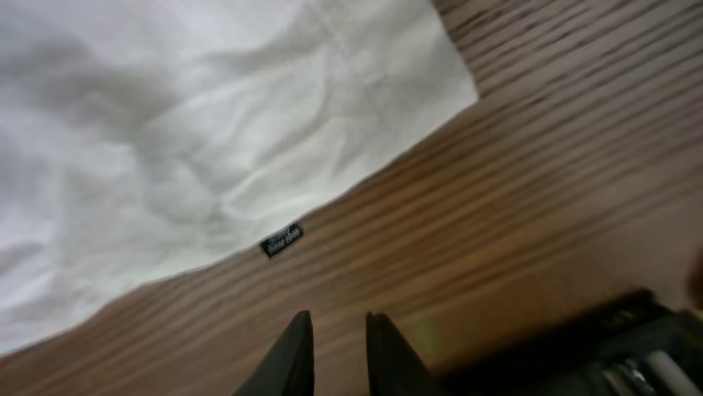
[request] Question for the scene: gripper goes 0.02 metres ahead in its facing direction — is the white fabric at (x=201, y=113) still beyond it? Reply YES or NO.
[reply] YES
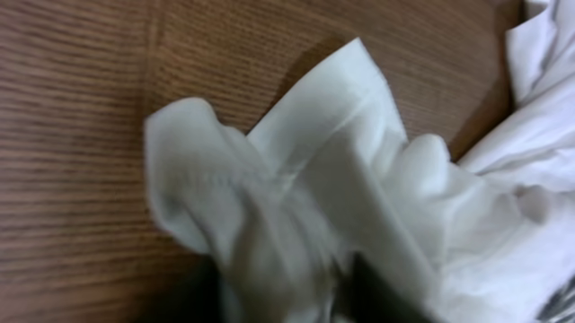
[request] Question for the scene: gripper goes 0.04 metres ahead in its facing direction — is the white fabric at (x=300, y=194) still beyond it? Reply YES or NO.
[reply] NO
